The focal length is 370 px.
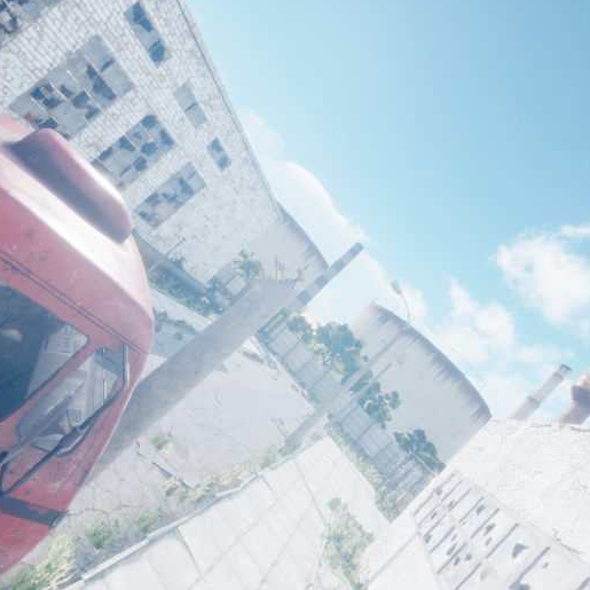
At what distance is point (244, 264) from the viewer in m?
59.7

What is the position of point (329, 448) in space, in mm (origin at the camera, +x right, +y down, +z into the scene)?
(2700, 11968, 28330)

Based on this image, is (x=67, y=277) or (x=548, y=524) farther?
(x=548, y=524)

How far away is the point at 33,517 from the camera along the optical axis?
255cm

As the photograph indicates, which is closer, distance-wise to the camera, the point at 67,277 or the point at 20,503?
the point at 67,277

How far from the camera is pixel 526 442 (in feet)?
35.6

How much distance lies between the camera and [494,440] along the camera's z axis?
1325 centimetres

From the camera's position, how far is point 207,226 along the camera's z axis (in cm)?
3144

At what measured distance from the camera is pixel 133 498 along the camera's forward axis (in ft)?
22.7

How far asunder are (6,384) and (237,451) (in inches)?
404

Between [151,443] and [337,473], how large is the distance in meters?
17.9

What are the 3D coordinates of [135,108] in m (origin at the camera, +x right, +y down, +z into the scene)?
(-8.68, -10.19, 20.39)

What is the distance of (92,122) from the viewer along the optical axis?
19442 mm

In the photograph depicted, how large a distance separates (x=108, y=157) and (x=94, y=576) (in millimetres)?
31363

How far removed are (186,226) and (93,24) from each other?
14571 mm

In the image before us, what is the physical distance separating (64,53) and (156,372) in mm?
19147

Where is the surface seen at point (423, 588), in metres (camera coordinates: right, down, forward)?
(3.15, 7.20, 8.84)

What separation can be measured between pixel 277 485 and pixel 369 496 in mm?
16536

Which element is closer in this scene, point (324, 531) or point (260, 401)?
point (324, 531)

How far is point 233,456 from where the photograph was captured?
40.0 feet

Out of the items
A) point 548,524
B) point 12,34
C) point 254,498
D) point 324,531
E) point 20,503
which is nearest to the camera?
point 20,503

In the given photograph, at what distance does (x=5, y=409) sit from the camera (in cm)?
343

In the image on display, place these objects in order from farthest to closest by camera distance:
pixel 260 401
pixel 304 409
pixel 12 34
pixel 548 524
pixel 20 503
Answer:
pixel 304 409 > pixel 260 401 > pixel 12 34 > pixel 548 524 > pixel 20 503
